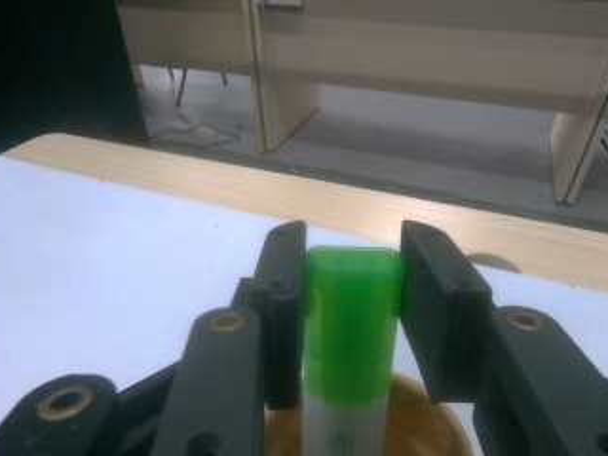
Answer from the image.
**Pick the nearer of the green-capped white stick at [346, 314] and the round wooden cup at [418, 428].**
green-capped white stick

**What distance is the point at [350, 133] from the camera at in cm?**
190.5

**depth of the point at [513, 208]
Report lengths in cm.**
143.0

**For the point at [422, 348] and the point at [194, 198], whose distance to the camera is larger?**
point at [194, 198]

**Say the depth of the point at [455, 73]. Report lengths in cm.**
131.5

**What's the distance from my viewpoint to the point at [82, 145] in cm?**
50.0

